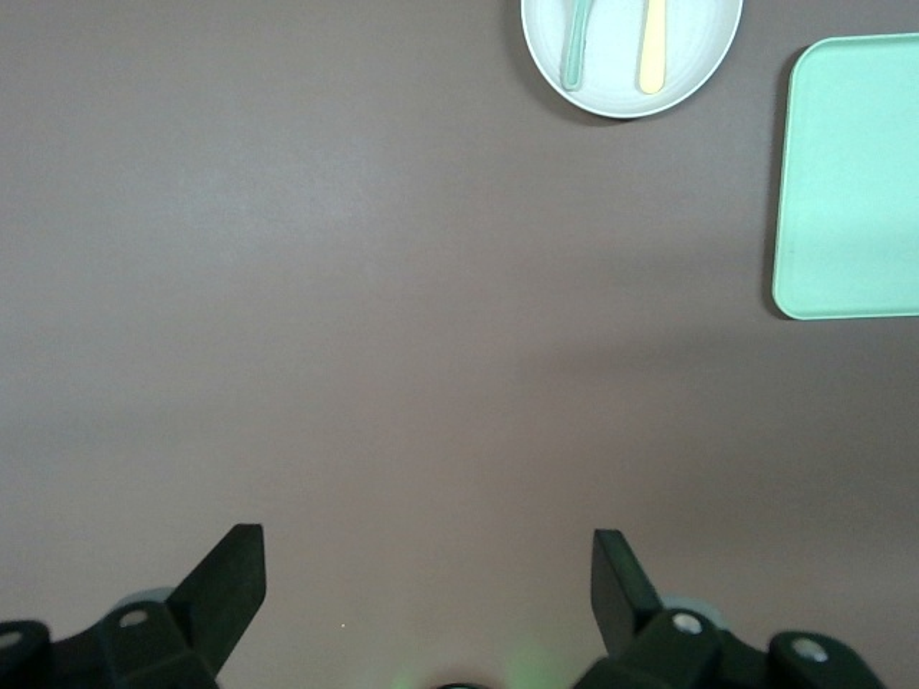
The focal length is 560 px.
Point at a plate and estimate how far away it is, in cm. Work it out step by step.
Position in the image: (615, 75)
Edge pixels: (533, 59), (722, 59)
Size in pixels = 722 − 533 = 189 px
Real size ≈ 17.6 cm
Depth = focal length × real size ÷ size in pixels = 560 × 17.6 ÷ 189 = 52.1 cm
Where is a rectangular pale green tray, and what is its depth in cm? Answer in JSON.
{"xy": [859, 172], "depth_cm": 53.7}
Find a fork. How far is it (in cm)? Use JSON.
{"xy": [654, 45], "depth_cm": 52.0}
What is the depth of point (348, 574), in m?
0.656
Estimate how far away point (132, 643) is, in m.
0.097
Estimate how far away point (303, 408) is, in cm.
61.2
